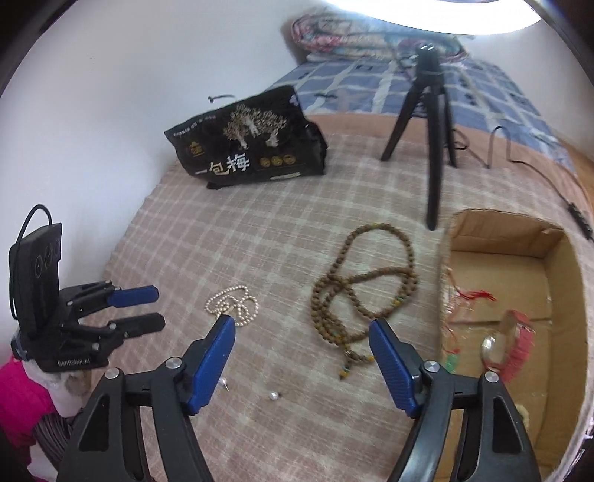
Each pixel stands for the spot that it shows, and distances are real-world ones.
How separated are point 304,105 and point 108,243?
592 mm

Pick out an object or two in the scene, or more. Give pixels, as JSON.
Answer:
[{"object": "red watch", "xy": [513, 342]}, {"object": "brown wooden bead necklace", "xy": [362, 292]}, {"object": "cardboard box", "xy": [557, 267]}]

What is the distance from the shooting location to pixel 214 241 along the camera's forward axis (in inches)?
12.51

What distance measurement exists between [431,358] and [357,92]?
1.954 feet

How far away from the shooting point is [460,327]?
0.548 ft

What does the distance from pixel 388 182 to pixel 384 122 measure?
0.557 ft

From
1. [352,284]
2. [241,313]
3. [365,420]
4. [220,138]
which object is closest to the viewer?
[365,420]

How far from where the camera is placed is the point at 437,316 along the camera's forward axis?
0.185 meters

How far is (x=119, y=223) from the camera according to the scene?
425 millimetres

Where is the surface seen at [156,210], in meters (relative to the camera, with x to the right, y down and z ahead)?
(-0.315, -0.103, 0.425)

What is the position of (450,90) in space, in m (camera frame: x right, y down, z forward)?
(0.428, -0.473, 0.403)

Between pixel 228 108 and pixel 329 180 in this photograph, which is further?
pixel 329 180

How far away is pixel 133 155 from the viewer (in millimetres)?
402

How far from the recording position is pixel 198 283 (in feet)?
0.949

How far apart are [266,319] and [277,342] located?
29 millimetres

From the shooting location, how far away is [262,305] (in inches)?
9.73

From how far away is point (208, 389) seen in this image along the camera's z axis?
7.4cm

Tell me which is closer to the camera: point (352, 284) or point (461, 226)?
point (461, 226)
